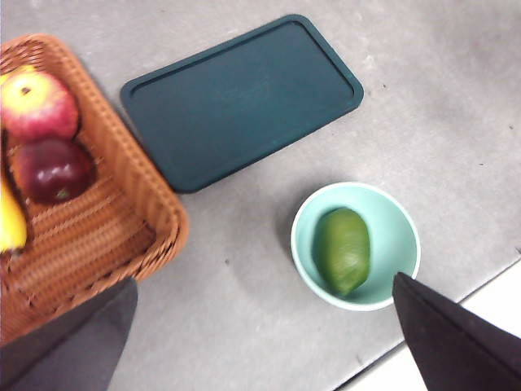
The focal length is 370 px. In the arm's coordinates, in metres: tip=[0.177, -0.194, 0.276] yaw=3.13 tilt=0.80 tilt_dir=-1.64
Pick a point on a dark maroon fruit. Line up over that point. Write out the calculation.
Dark maroon fruit: pixel (54, 169)
Spot straight below the gripper: (253, 340)
Offset right in the picture ≈ -0.183 m
Offset up in the picture ≈ 0.140 m
Picture right, in the arm's axes = (cos(yaw), sin(yaw)) = (cos(3.13), sin(3.13)) = (-1.000, 0.012)
Picture up, in the arm's axes = (-sin(yaw), cos(yaw)) = (-0.012, -1.000)
Move = offset right × picture right + offset up × picture up = -0.183 × (-1.000, 0.012) + 0.140 × (-0.012, -1.000) = (0.181, -0.142) m
Goal = tip + move = (0.177, -0.194) + (0.181, -0.142) = (0.358, -0.336) m
Distance to move = √(0.181² + (-0.142)²) = 0.230 m
Lined up to begin with (within 0.02 m)? 0.230 ≥ 0.02, so no
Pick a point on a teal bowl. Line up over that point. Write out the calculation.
Teal bowl: pixel (400, 236)
Spot straight below the gripper: (253, 340)
Offset right in the picture ≈ 0.141 m
Offset up in the picture ≈ 0.091 m
Picture right, in the arm's axes = (cos(yaw), sin(yaw)) = (cos(3.13), sin(3.13)) = (-1.000, 0.012)
Picture up, in the arm's axes = (-sin(yaw), cos(yaw)) = (-0.012, -1.000)
Move = offset right × picture right + offset up × picture up = 0.141 × (-1.000, 0.012) + 0.091 × (-0.012, -1.000) = (-0.142, -0.089) m
Goal = tip + move = (0.177, -0.194) + (-0.142, -0.089) = (0.035, -0.283) m
Distance to move = √((-0.142)² + (-0.089)²) = 0.168 m
Lined up to begin with (within 0.02 m)? 0.168 ≥ 0.02, so no
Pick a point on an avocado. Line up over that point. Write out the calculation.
Avocado: pixel (343, 248)
Spot straight below the gripper: (253, 340)
Offset right in the picture ≈ 0.082 m
Offset up in the picture ≈ 0.076 m
Picture right, in the arm's axes = (cos(yaw), sin(yaw)) = (cos(3.13), sin(3.13)) = (-1.000, 0.012)
Picture up, in the arm's axes = (-sin(yaw), cos(yaw)) = (-0.012, -1.000)
Move = offset right × picture right + offset up × picture up = 0.082 × (-1.000, 0.012) + 0.076 × (-0.012, -1.000) = (-0.083, -0.075) m
Goal = tip + move = (0.177, -0.194) + (-0.083, -0.075) = (0.094, -0.269) m
Distance to move = √((-0.083)² + (-0.075)²) = 0.112 m
Lined up to begin with (within 0.02 m)? 0.112 ≥ 0.02, so no
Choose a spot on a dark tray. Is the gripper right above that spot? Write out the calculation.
Dark tray: pixel (244, 97)
Spot straight below the gripper: (253, 340)
Offset right in the picture ≈ -0.013 m
Offset up in the picture ≈ 0.274 m
Picture right, in the arm's axes = (cos(yaw), sin(yaw)) = (cos(3.13), sin(3.13)) = (-1.000, 0.012)
Picture up, in the arm's axes = (-sin(yaw), cos(yaw)) = (-0.012, -1.000)
Move = offset right × picture right + offset up × picture up = -0.013 × (-1.000, 0.012) + 0.274 × (-0.012, -1.000) = (0.010, -0.274) m
Goal = tip + move = (0.177, -0.194) + (0.010, -0.274) = (0.187, -0.468) m
Distance to move = √(0.010² + (-0.274)²) = 0.274 m
Lined up (within 0.02 m)? 0.274 ≥ 0.02, so no
